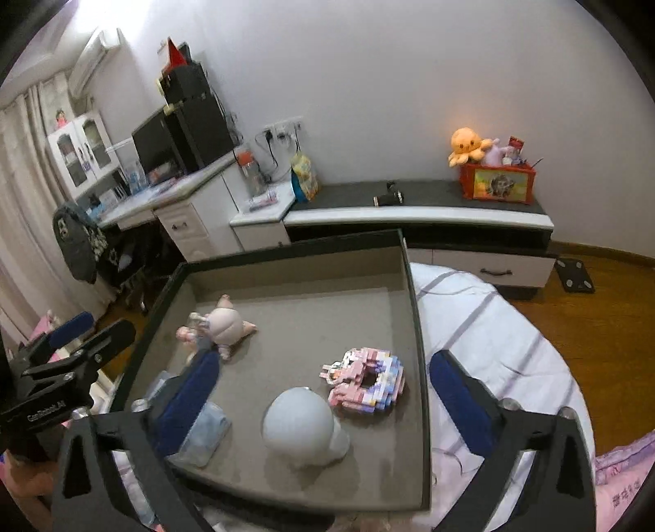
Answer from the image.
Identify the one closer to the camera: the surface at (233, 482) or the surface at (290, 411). surface at (290, 411)
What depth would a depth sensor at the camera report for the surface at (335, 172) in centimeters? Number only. 122.8
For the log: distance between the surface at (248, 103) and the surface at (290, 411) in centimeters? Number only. 141.3
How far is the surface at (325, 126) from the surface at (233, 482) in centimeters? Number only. 129.3
